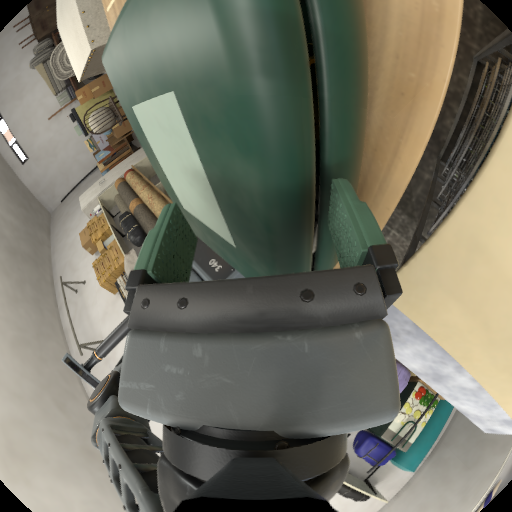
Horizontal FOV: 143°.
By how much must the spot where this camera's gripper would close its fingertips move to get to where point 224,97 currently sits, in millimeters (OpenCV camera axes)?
(-14, -41, -58)

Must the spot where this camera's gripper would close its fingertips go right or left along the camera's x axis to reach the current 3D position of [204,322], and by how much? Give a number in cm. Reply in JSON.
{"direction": "left", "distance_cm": 1.7}

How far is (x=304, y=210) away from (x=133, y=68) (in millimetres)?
178

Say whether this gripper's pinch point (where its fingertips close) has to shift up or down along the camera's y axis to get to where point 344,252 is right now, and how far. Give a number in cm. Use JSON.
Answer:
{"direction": "down", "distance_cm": 2.7}

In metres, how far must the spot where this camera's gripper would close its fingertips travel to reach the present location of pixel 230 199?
0.027

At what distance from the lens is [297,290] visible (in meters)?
0.064

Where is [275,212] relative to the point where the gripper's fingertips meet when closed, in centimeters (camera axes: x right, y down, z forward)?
(1.2, 0.3, -1.1)

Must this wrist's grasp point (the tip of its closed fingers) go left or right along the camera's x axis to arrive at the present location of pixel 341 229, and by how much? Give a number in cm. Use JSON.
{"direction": "right", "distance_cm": 4.6}

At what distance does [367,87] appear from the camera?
0.097 meters

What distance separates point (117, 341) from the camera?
2.010ft

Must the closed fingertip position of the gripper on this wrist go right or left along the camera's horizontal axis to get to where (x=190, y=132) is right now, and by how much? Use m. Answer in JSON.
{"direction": "left", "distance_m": 0.043}

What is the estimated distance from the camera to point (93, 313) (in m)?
1.889

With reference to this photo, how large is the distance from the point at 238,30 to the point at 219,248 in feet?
0.842

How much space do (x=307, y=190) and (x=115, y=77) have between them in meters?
0.241

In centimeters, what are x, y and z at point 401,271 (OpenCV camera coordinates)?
(15.3, 1.6, 17.8)

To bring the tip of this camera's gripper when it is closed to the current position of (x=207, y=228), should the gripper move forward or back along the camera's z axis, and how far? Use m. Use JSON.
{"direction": "forward", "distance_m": 0.128}

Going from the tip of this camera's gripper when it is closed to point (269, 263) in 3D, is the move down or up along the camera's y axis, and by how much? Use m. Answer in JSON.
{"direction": "down", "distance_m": 0.035}

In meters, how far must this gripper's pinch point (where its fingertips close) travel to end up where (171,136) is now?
0.097

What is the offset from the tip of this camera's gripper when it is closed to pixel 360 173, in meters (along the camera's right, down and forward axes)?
(0.100, -0.050, 0.040)

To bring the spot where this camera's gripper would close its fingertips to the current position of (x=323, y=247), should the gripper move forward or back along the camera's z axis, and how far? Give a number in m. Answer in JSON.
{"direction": "forward", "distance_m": 0.057}
